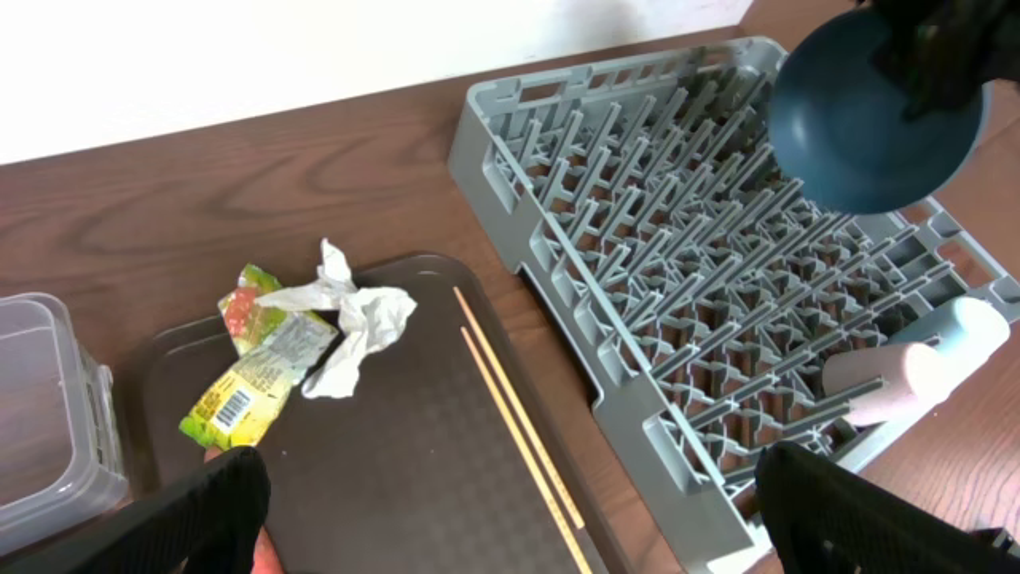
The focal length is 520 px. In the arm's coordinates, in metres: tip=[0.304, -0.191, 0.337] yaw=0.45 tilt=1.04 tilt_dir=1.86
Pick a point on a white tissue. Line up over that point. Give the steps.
White tissue: at (376, 308)
Spot straight below the gripper: (387, 572)
Offset right in the image ≈ -0.036 m
Offset up in the image ≈ 0.178 m
Image right, in the arm's axes = (cos(yaw), sin(yaw)) = (cos(0.45), sin(0.45)) = (0.900, 0.435)
Image up, in the arm's axes = (-sin(yaw), cos(yaw)) = (-0.435, 0.900)
Move = offset right × image right + offset up × image up = -0.036 × (0.900, 0.435) + 0.178 × (-0.435, 0.900) = (-0.110, 0.145) m
New position = tip + move = (0.304, -0.191) + (-0.110, 0.145) = (0.194, -0.046) m
Length of the move = √((-0.110)² + 0.145²) = 0.182 m
Lined up before moving (within 0.02 m)? 0.182 ≥ 0.02, so no
